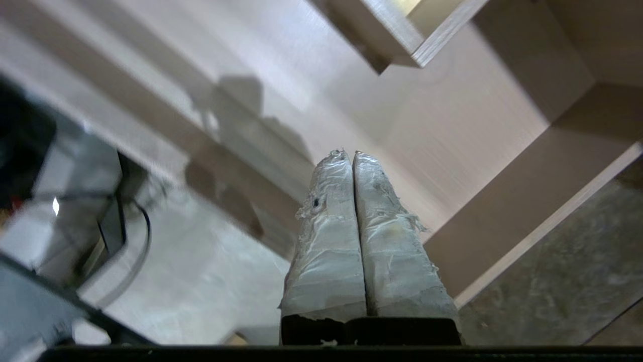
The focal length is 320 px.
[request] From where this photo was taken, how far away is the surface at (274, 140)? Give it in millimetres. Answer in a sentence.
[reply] The camera is separated from the surface at (274, 140) by 438 mm.
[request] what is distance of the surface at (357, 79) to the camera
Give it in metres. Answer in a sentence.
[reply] The estimated depth of the surface at (357, 79) from the camera is 0.425 m.
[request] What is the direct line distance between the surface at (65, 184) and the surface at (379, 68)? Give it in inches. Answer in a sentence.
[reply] The estimated distance from the surface at (379, 68) to the surface at (65, 184) is 17.9 in.
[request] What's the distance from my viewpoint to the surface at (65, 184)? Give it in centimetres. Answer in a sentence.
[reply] From where the picture was taken, the surface at (65, 184) is about 44.9 cm away.
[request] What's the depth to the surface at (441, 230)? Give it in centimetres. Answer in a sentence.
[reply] In this image, the depth of the surface at (441, 230) is roughly 51.9 cm.
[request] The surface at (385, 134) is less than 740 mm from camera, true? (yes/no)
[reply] Yes.
